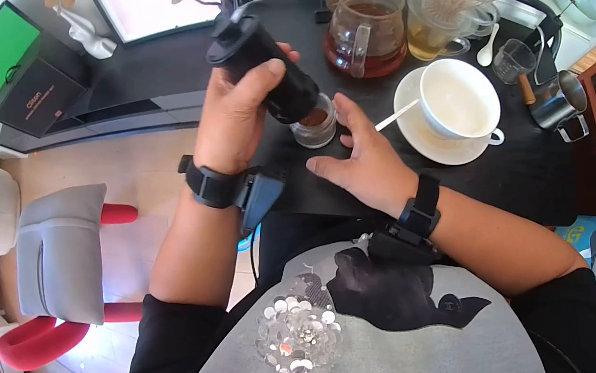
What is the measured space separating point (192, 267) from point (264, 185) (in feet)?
0.384

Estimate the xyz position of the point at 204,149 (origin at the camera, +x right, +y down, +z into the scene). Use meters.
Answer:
(-0.082, -0.032, 0.231)

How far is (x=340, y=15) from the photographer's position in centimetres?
28.8

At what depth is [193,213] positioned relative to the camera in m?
0.257

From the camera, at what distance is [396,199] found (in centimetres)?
24.6

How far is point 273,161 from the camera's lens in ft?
1.375

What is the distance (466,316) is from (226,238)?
237 millimetres

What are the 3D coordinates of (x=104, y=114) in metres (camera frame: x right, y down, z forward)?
(-0.831, -0.305, 0.945)

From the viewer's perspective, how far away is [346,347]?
17.0cm

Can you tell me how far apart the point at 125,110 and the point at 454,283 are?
1152 millimetres

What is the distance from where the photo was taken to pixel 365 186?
0.843 ft

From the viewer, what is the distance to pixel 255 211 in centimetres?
27.1

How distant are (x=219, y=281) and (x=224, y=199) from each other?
0.339ft

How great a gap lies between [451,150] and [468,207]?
0.382 feet

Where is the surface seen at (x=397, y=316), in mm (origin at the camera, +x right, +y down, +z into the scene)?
(75, 101, 190)

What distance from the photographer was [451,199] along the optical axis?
233mm

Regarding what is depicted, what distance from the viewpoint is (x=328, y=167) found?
0.283 metres
